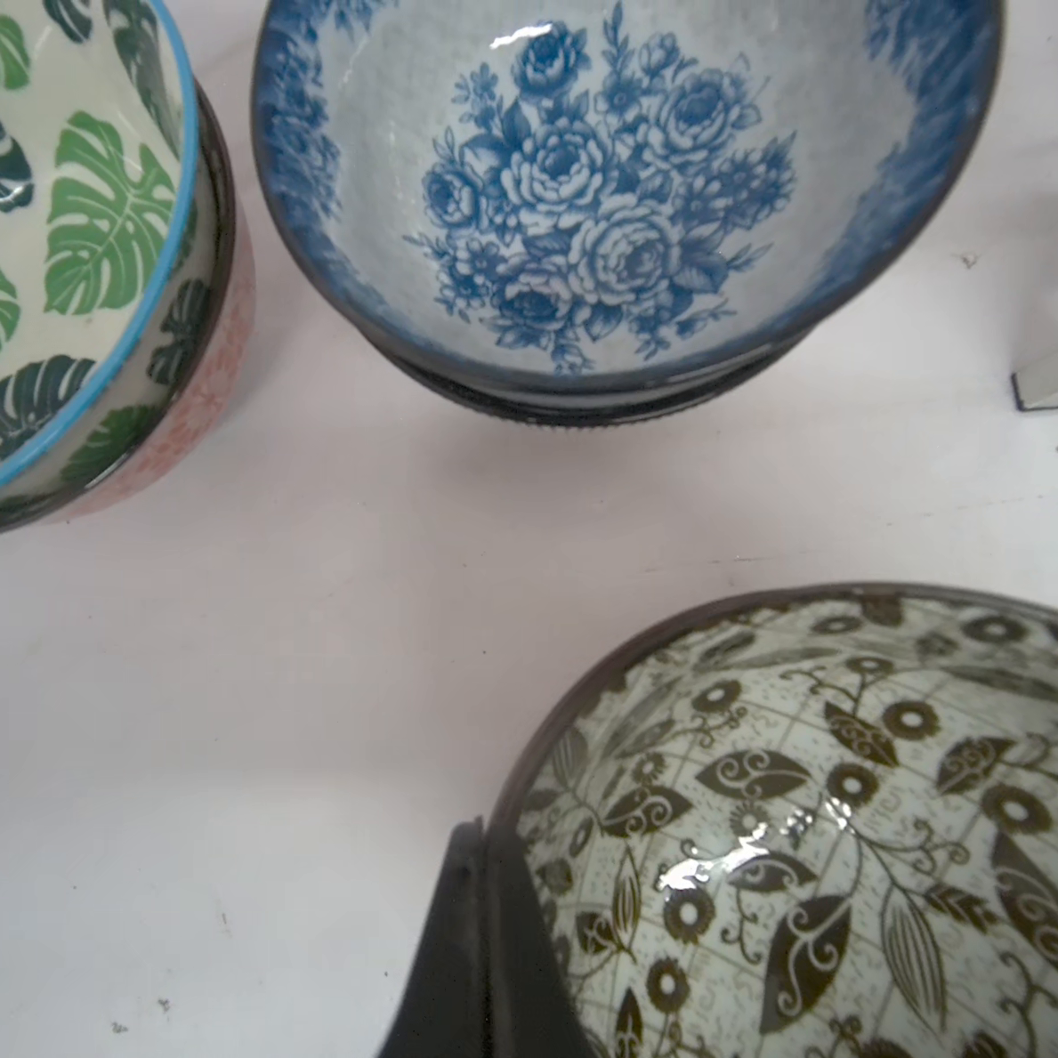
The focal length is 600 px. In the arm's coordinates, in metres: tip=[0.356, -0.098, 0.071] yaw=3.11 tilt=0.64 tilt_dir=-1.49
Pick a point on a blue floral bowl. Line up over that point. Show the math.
Blue floral bowl: at (585, 197)
Going straight down, the gripper lands at: (505, 772)
Offset right in the image ≈ 0.022 m
Offset up in the image ≈ 0.128 m
Image right, in the arm's axes = (cos(yaw), sin(yaw)) = (cos(3.11), sin(3.11)) = (-1.000, 0.032)
Image up, in the arm's axes = (-sin(yaw), cos(yaw)) = (-0.032, -1.000)
Move = offset right × image right + offset up × image up = 0.022 × (-1.000, 0.032) + 0.128 × (-0.032, -1.000) = (-0.026, -0.127) m
New position = tip + move = (0.356, -0.098) + (-0.026, -0.127) = (0.330, -0.225) m
Length of the move = √((-0.026)² + (-0.127)²) = 0.130 m
Lined up to begin with (within 0.02 m)? 0.130 ≥ 0.02, so no
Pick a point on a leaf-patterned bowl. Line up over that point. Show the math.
Leaf-patterned bowl: at (899, 825)
Going straight down, the gripper lands at: (505, 772)
Offset right in the image ≈ 0.078 m
Offset up in the image ≈ -0.002 m
Image right, in the arm's axes = (cos(yaw), sin(yaw)) = (cos(3.11), sin(3.11)) = (-1.000, 0.032)
Image up, in the arm's axes = (-sin(yaw), cos(yaw)) = (-0.032, -1.000)
Move = offset right × image right + offset up × image up = 0.078 × (-1.000, 0.032) + (-0.002) × (-0.032, -1.000) = (-0.078, 0.004) m
New position = tip + move = (0.356, -0.098) + (-0.078, 0.004) = (0.278, -0.094) m
Length of the move = √((-0.078)² + 0.004²) = 0.078 m
Lined up to begin with (within 0.02 m)? 0.078 ≥ 0.02, so no
